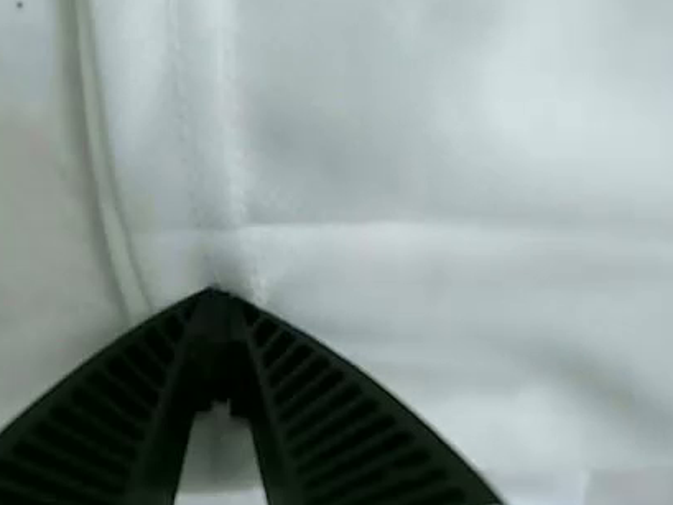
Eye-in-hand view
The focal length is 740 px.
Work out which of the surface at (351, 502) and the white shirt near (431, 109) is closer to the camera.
surface at (351, 502)
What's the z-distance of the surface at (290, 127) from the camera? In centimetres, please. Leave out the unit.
13.5
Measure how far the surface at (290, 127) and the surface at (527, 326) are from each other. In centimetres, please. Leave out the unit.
6.7
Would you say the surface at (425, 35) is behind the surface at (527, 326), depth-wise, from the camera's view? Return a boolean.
false
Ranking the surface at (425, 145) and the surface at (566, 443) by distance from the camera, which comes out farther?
surface at (566, 443)
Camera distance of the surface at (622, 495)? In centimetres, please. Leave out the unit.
18.3
